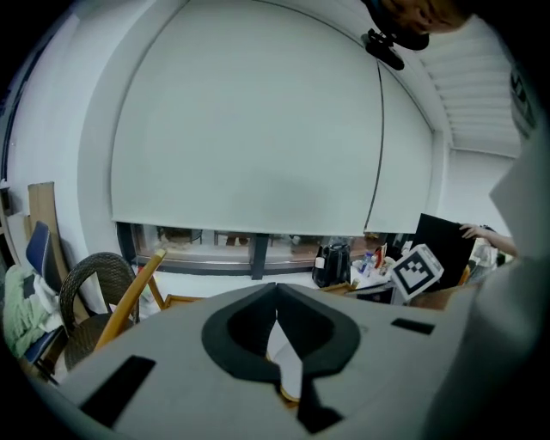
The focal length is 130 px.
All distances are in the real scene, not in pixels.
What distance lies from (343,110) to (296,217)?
0.768m

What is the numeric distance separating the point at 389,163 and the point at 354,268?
3.390 feet

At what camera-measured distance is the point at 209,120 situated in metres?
0.479

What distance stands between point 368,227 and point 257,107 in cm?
116.3

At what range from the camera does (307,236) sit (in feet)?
3.939

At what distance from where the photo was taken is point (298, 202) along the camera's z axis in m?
0.713

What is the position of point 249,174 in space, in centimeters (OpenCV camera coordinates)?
(-12.0, -21.3, 60.3)

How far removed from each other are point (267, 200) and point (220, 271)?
1.882 ft

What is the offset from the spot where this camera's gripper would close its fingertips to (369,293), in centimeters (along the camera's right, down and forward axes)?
(17.0, 8.6, 8.0)

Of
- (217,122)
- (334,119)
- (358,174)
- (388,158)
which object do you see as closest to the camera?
(217,122)

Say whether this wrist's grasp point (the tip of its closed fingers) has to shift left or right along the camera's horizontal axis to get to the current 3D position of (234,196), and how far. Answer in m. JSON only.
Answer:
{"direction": "left", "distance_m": 0.203}

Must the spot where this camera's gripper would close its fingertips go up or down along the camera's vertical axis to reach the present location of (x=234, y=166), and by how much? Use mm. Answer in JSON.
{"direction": "up", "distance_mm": 301}

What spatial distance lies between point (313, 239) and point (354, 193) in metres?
0.572

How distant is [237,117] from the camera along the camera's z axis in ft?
1.672

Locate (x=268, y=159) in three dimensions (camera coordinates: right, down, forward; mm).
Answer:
(-29, -294, 607)

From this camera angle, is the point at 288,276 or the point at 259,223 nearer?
the point at 259,223

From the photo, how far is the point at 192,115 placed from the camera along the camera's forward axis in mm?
449

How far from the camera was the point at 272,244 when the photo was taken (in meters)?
1.146

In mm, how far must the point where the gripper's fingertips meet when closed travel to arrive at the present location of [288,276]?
894

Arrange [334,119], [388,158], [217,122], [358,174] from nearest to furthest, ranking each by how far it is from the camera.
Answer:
[217,122] < [334,119] < [358,174] < [388,158]

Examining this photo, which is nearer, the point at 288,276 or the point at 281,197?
the point at 281,197

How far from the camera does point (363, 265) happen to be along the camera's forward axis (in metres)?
1.034

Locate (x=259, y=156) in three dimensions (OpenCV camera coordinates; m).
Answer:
(-0.070, -0.301, 0.593)

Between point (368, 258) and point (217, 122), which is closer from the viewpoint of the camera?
point (217, 122)

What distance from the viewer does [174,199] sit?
0.531 meters

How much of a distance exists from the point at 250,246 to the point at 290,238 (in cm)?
43.8

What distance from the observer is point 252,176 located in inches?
23.96
